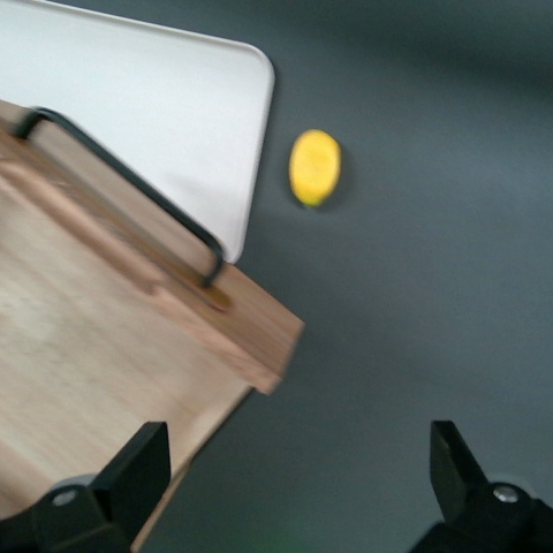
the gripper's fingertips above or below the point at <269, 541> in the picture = Above.
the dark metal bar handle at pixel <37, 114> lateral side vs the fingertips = Left.
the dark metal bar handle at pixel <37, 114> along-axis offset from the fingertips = 15 cm.
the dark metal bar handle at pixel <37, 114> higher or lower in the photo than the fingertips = Higher.
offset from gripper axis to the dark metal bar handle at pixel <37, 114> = Left by 18 cm, then up by 14 cm.
